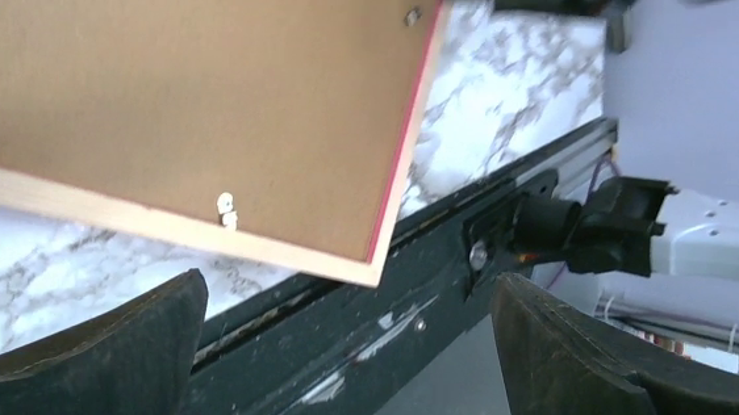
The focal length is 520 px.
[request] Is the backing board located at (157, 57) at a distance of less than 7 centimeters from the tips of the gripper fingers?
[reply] No.
